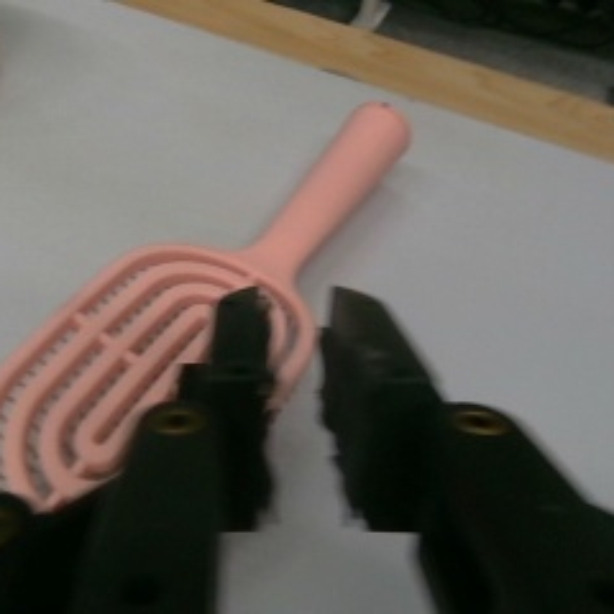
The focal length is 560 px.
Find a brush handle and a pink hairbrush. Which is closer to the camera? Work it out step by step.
Brush handle: pixel (369, 144), depth ≈ 23.3 cm
Pink hairbrush: pixel (90, 369), depth ≈ 16.2 cm
Comparison: 16.2 < 23.3
Closer: pink hairbrush
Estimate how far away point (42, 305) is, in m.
0.212
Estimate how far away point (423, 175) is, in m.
0.277
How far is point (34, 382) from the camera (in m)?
0.158
